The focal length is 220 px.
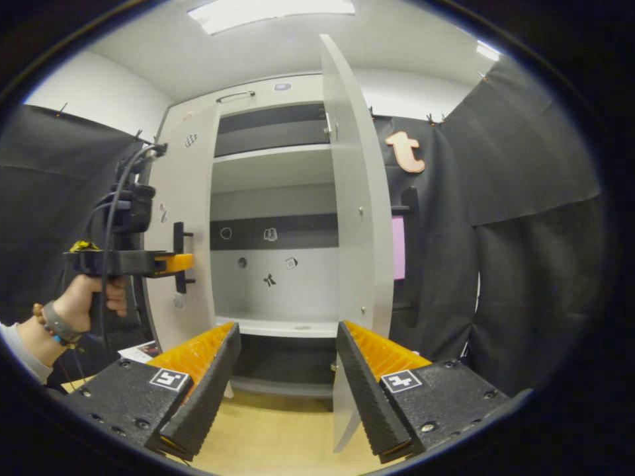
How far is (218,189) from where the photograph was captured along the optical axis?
2.183 ft

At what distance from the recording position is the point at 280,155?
17.84 inches

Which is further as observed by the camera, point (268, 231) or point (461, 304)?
point (461, 304)

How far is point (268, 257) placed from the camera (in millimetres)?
691

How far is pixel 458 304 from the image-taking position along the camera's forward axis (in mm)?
884

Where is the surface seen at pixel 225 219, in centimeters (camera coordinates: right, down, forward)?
(-33.0, -7.6, 70.9)

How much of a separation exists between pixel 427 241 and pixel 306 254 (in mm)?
618

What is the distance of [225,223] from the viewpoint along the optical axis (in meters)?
0.71

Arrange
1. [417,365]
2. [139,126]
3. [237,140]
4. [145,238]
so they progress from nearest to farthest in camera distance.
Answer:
[417,365], [145,238], [237,140], [139,126]

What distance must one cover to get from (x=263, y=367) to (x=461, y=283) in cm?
99.9

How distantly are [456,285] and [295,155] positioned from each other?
101.0cm

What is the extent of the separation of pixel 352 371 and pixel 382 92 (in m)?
1.53

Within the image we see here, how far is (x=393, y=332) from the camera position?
0.91 metres

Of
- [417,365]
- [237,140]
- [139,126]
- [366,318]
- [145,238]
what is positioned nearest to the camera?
[417,365]

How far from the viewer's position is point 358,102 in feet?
0.51

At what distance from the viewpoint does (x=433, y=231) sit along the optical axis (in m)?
0.93

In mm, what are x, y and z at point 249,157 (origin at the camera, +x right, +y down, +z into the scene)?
(-155, -217, 449)

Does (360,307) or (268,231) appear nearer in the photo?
(360,307)

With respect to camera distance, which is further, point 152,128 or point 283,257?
point 152,128

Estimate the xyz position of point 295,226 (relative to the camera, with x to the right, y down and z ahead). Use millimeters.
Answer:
(-71, -43, 685)

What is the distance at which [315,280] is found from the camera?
67.2cm

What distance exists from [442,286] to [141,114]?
7.268 ft

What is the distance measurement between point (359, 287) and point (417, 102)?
4.865 ft
